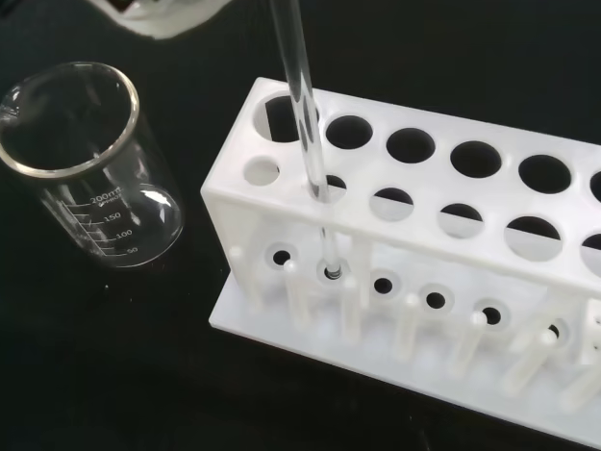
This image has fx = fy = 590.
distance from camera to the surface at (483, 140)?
258 millimeters
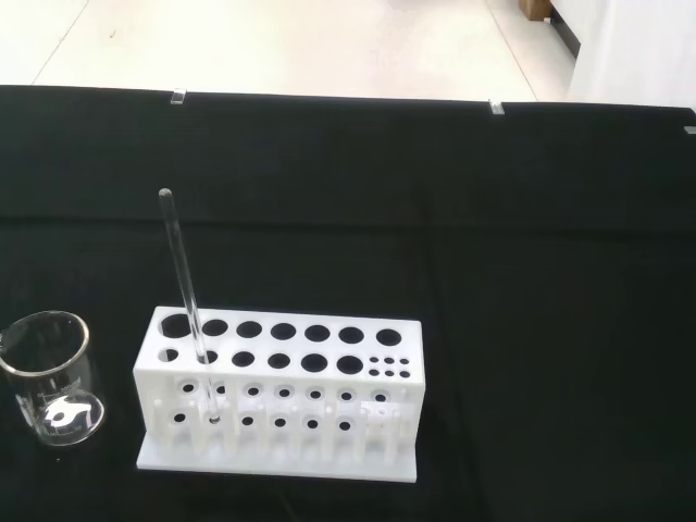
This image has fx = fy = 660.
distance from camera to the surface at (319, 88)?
2501 millimeters
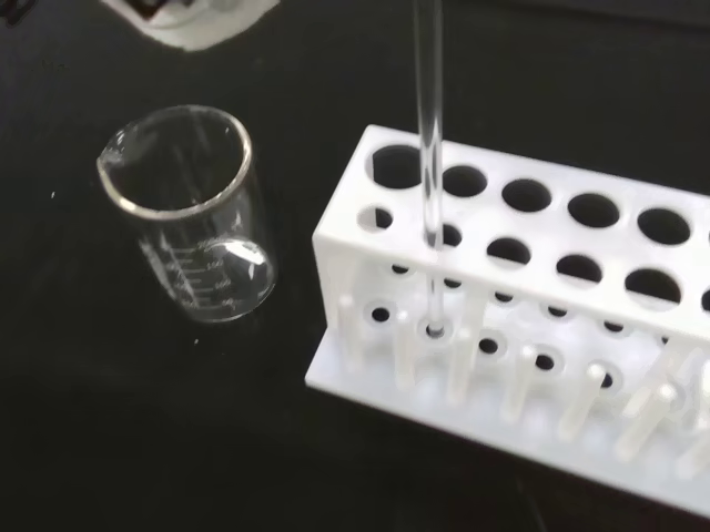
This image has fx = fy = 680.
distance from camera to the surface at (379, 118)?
456 millimeters
